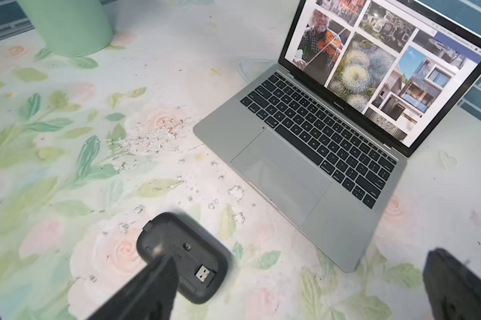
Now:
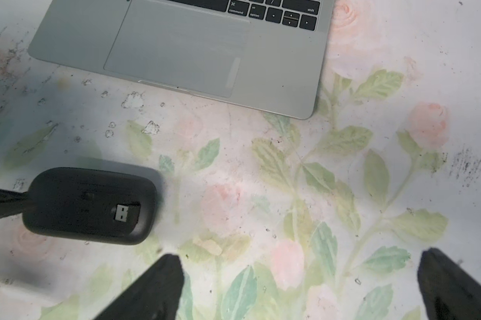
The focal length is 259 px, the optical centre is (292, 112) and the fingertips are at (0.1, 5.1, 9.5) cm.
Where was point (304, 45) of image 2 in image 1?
[361, 216]
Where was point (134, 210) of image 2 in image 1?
[210, 276]
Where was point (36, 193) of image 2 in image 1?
[158, 226]
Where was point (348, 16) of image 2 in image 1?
[396, 210]
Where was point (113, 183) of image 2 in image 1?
[206, 247]
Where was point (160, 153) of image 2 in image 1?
[237, 240]
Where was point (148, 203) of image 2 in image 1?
[220, 277]
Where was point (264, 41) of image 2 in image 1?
[336, 199]
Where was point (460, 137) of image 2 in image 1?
out of view
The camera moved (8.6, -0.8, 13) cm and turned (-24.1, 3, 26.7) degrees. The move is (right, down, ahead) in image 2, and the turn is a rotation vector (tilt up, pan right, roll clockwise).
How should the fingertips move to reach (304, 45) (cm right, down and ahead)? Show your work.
Match in image 1: (361, 216)
Lens distortion: small, but non-square pixels can throw off triangulation
Depth by eye ≈ 28.5 cm
Right of the camera ≈ 1.3 cm
Down from the camera ≈ -6.9 cm
Offset = (right, down, depth) - fingertips = (1.3, -6.9, 28.5) - (0.1, 5.1, 9.5) = (1.2, -12.0, 19.0) cm
Between the fingers? no
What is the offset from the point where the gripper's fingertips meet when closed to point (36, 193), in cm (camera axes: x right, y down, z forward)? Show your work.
Match in image 1: (158, 226)
Lens distortion: small
Without the rotation = (158, 226) rotated by (24.1, -3, -26.7) degrees = (195, 160)
Parallax in x = 195 - 36 = 159 px
Pixels from centre = 195 - 292 = -97 px
Depth = (focal length * move right - pixels from centre * move ahead) / parallax = (259 * 8.6 - (-97) * 13) / 159 = (2227.4 - (-1261)) / 159 = 3488.4 / 159 = 21.9 cm
Right of the camera ≈ -21.8 cm
Down from the camera ≈ 6.4 cm
Offset = (right, down, depth) - fingertips = (-21.8, 6.4, 21.9) - (0.1, 5.1, 9.5) = (-21.9, 1.3, 12.4) cm
Between the fingers? no
